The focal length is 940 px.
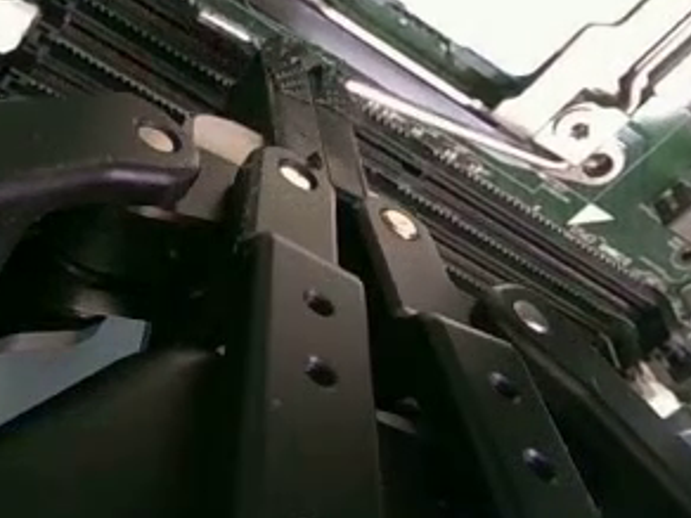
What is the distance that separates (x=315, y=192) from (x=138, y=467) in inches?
2.14

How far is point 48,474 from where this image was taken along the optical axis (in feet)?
0.22

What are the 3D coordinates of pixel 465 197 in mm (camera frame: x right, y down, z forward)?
(22, -12, 182)

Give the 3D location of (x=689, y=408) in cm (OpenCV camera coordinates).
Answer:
(7.6, 3.3, 22.5)

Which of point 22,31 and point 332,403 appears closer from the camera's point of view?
point 332,403

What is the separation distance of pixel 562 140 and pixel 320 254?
77mm

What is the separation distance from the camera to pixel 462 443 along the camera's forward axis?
8.9 cm

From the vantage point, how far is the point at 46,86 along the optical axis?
0.520 feet

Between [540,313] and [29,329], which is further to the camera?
[540,313]

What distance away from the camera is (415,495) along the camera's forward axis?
8.7 cm

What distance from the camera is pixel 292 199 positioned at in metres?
0.12

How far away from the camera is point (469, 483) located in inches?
3.39

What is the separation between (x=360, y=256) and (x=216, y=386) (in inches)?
1.58

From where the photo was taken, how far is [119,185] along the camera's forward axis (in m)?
0.10

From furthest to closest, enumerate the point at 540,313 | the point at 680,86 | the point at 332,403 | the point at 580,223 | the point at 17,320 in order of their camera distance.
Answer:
the point at 580,223 → the point at 680,86 → the point at 540,313 → the point at 17,320 → the point at 332,403

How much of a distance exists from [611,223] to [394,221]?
0.08 m

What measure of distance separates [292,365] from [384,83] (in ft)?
0.31

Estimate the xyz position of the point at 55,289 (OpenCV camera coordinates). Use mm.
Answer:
(-33, 4, 105)

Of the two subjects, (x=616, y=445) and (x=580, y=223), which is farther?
(x=580, y=223)

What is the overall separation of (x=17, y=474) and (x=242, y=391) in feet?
0.06

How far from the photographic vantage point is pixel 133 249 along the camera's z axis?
0.352 ft

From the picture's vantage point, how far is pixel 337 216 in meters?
0.13

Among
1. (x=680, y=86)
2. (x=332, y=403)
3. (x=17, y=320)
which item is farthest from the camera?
(x=680, y=86)
